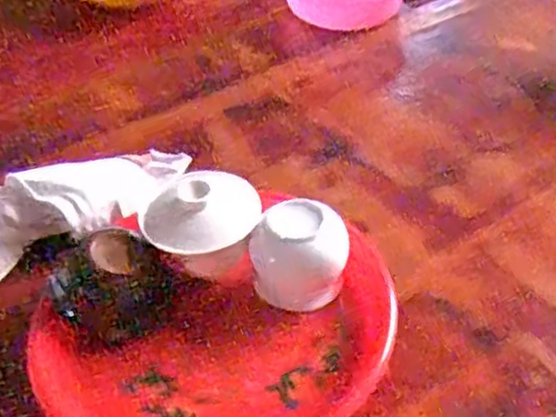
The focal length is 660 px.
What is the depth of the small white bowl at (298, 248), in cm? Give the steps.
Edge pixels: (298, 198), (298, 312)
Physical size ≈ 8.7 cm
Size in the image = 312 - 198 = 114 px
Distance from the camera = focal length × physical size / size in the image = 660 × 8.7 / 114 = 50.4 cm
